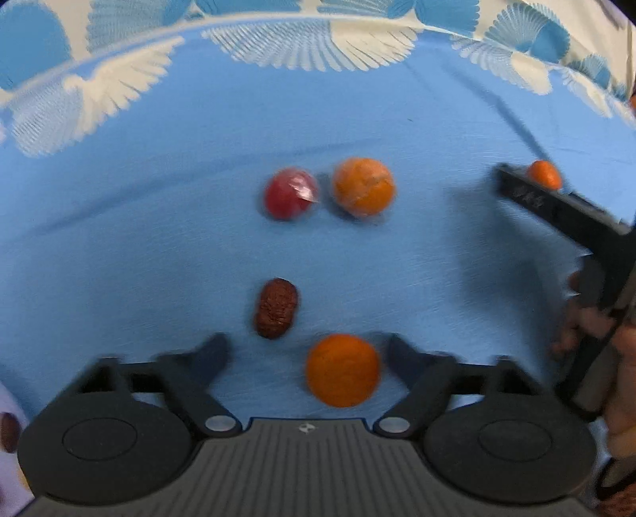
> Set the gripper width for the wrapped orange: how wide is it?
The wrapped orange: about 1.4 inches.
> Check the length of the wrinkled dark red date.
I'd say 1.3 inches.
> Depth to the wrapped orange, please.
6.5 inches, roughly.
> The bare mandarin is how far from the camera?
Roughly 5.2 inches.
